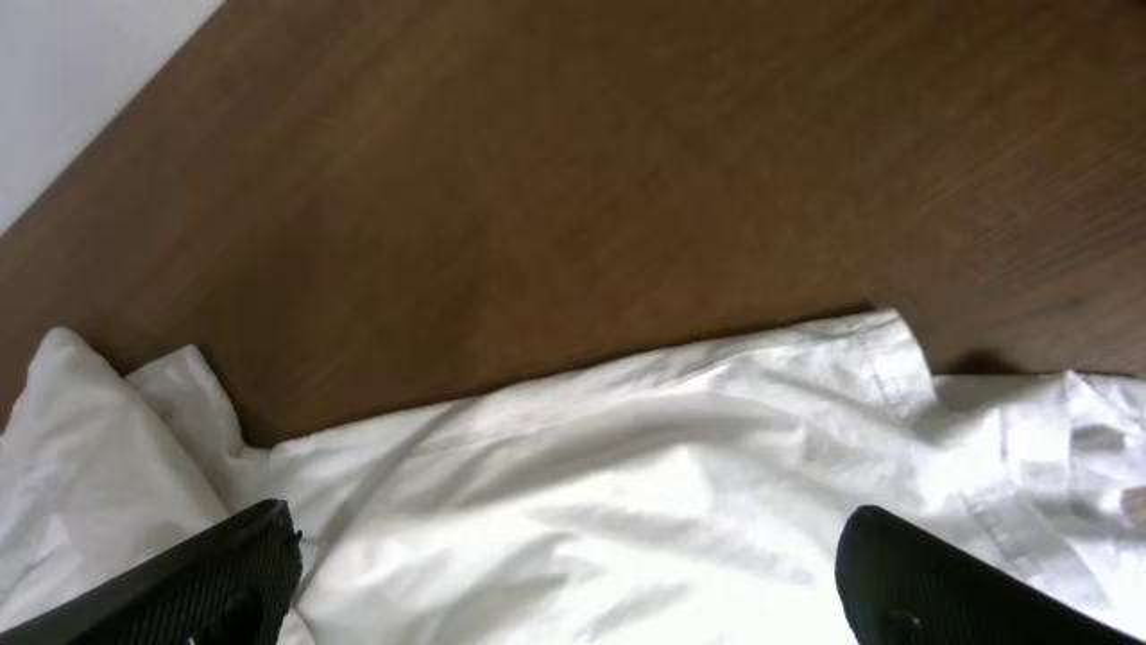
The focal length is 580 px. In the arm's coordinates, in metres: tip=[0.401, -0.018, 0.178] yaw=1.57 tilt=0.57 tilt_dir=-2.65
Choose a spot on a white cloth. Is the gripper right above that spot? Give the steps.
White cloth: pixel (606, 504)
Where the gripper would land: (683, 423)
Offset right in the picture ≈ -0.036 m
Offset up in the picture ≈ -0.040 m
Picture right, in the arm's axes = (cos(yaw), sin(yaw)) = (cos(1.57), sin(1.57)) = (0.001, 1.000)
Picture up, in the arm's axes = (-sin(yaw), cos(yaw)) = (-1.000, 0.001)
Move = offset right · picture right + offset up · picture up = -0.036 · (0.001, 1.000) + (-0.040) · (-1.000, 0.001) = (0.040, -0.036) m
Target = tip + move = (0.401, -0.018) + (0.040, -0.036) = (0.441, -0.054) m
Length of the move = √(0.040² + (-0.036)²) = 0.054 m
Lined up (within 0.02 m)? 0.054 ≥ 0.02, so no
